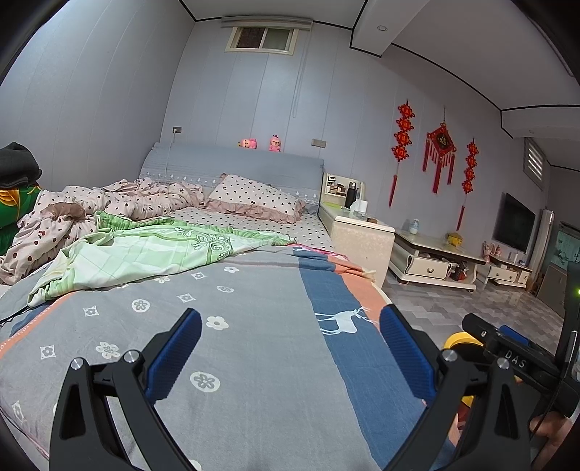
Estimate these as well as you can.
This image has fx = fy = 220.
(1) Please tell me the depth of pixel <195, 349> as seen from the camera.
Solution: Approx. 35.1 cm.
(2) Looking at this photo, what's the depth of pixel <114, 235>?
Solution: Approx. 69.1 cm.
(3) Range to pixel <137, 115>?
Solution: Approx. 162.5 cm.
(4) Which sits further from the lens, pixel <197, 406> or pixel <328, 162>?
Solution: Pixel <328, 162>.
(5) What margin of depth does pixel <201, 300> have over pixel <119, 357>?
Solution: Approx. 24.6 cm.
